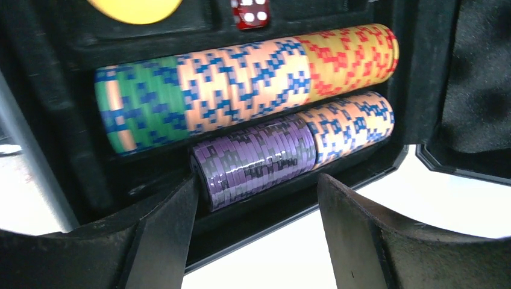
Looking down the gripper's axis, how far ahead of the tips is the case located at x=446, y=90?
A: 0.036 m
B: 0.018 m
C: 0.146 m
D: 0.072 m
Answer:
D
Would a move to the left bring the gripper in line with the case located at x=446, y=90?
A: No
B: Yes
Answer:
A
